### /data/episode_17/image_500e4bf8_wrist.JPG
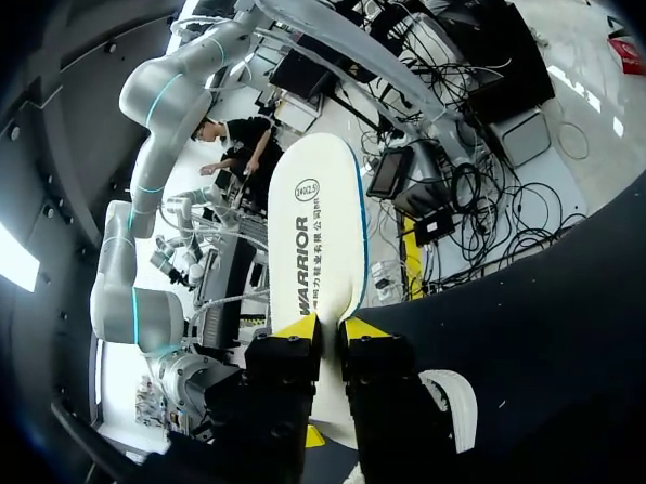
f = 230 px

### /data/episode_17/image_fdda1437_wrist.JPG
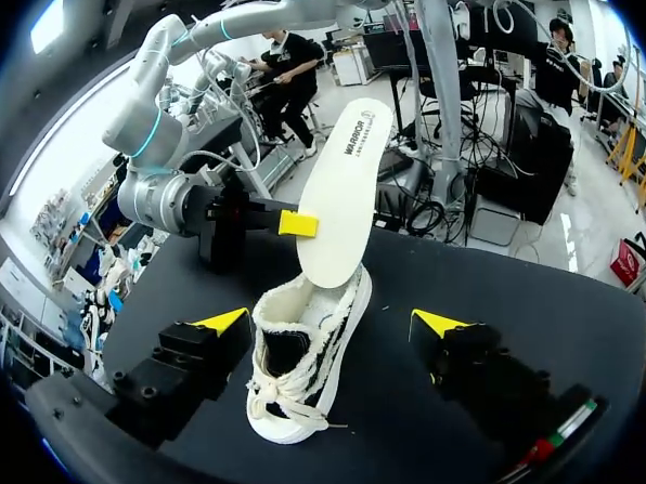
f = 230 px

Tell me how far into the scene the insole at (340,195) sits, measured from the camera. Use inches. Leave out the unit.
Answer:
9.5
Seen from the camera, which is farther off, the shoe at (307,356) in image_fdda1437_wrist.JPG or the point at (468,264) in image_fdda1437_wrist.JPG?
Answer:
point at (468,264) in image_fdda1437_wrist.JPG
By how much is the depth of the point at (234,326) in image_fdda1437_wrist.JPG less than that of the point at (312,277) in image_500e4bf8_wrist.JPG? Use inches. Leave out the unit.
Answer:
1.1
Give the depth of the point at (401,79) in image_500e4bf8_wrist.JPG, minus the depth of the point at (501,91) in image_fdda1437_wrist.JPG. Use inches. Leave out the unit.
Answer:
-52.6
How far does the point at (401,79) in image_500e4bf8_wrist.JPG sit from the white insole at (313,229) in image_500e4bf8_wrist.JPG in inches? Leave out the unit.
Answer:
29.6
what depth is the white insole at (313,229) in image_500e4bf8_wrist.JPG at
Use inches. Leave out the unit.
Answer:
4.7
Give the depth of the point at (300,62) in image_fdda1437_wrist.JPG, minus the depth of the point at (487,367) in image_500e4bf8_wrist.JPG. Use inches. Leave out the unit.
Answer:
54.3
